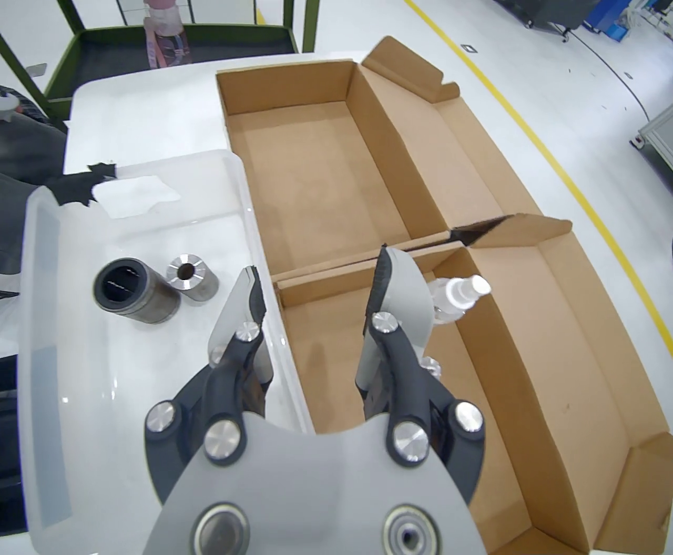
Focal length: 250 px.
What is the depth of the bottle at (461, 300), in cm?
20.9
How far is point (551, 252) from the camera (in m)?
0.369
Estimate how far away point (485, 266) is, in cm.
27.5
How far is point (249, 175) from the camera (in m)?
0.357
